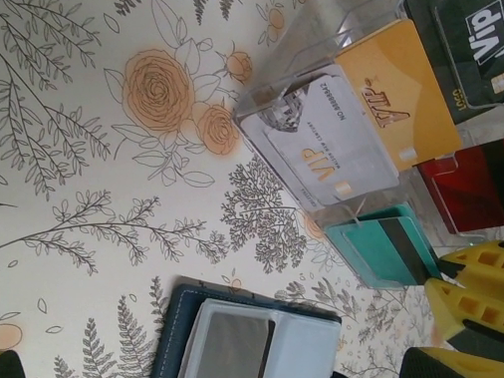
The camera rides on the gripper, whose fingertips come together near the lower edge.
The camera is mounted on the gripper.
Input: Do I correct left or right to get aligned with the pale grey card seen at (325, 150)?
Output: right
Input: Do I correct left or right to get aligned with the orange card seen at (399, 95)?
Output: right
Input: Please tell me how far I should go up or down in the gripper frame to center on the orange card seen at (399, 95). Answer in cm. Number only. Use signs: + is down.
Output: -4.6
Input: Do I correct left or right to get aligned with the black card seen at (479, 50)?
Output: right
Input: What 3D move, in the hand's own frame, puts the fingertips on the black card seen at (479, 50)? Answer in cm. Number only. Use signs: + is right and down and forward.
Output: (14.2, -6.6, 15.1)
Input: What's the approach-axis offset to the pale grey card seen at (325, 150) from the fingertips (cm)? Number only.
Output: 14.7
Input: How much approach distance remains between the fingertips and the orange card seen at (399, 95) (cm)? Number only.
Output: 13.6
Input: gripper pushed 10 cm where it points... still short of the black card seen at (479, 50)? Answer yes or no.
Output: yes
